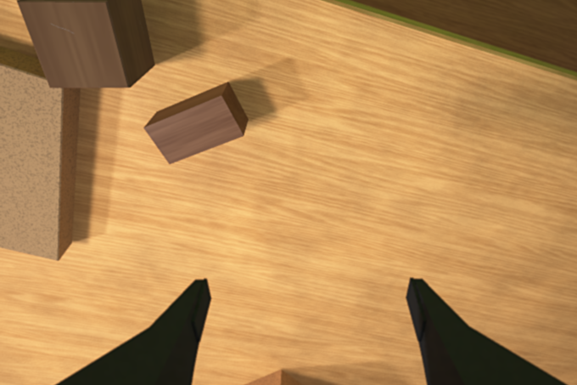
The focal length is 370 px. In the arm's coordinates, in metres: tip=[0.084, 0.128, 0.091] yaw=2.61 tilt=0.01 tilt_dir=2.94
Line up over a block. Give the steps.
Block: pixel (198, 123)
Where the gripper would land: (304, 125)
Offset right in the picture ≈ -0.066 m
Offset up in the picture ≈ 0.014 m
Picture right, in the arm's axes = (cos(yaw), sin(yaw)) = (cos(2.61), sin(2.61)) = (-0.862, 0.507)
Picture up, in the arm's axes = (-sin(yaw), cos(yaw)) = (-0.507, -0.862)
Move = offset right · picture right + offset up · picture up = -0.066 · (-0.862, 0.507) + 0.014 · (-0.507, -0.862) = (0.050, -0.046) m
New position = tip + move = (0.084, 0.128) + (0.050, -0.046) = (0.134, 0.082) m
Distance to move = √(0.050² + (-0.046)²) = 0.068 m
Lined up already (within 0.02 m)? 0.068 ≥ 0.02, so no
